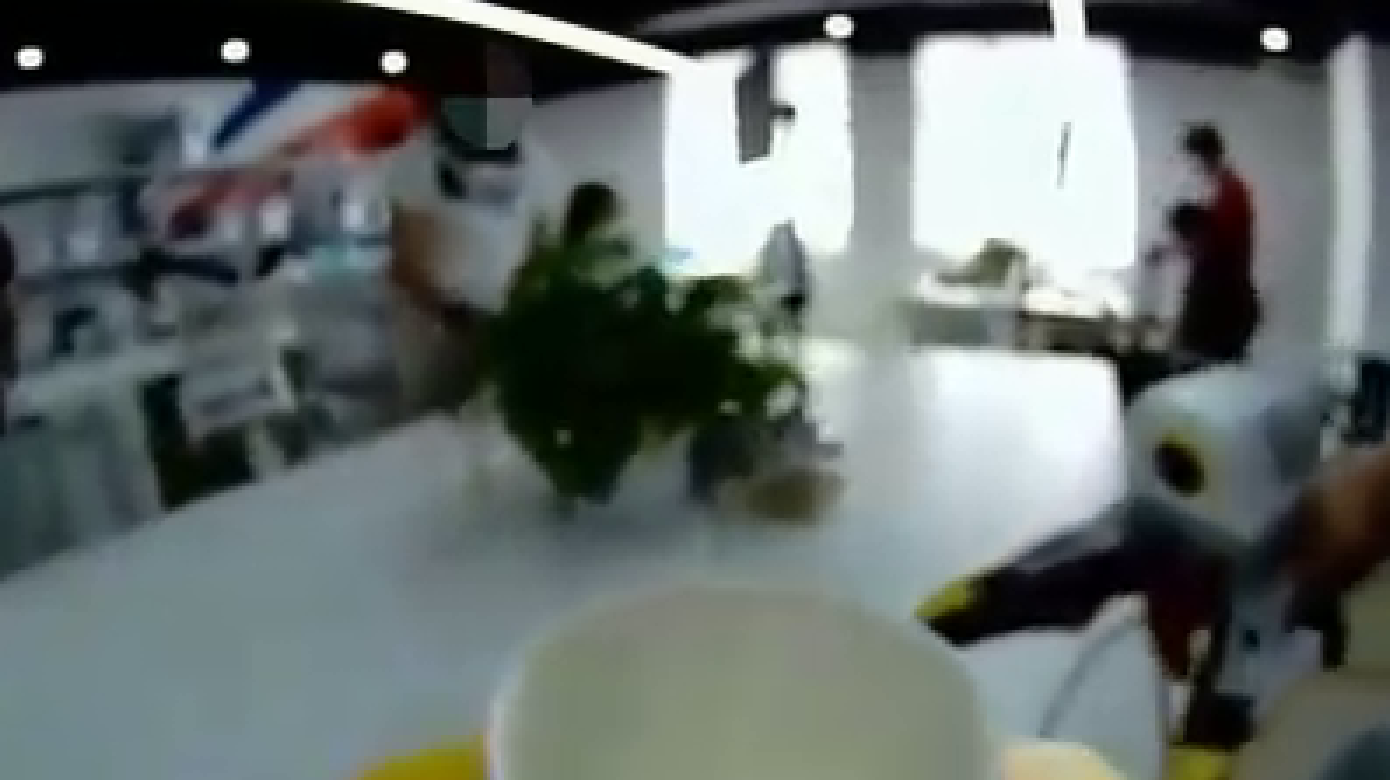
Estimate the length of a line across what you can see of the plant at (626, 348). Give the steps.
Actual size ≈ 30.1 cm
Opposite edges: (497, 409), (748, 292)
Size in the image = sqrt((748 - 497)^2 + (409 - 292)^2) = 277 px
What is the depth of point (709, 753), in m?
0.12
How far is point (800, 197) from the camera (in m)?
5.67
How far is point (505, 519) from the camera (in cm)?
86.6
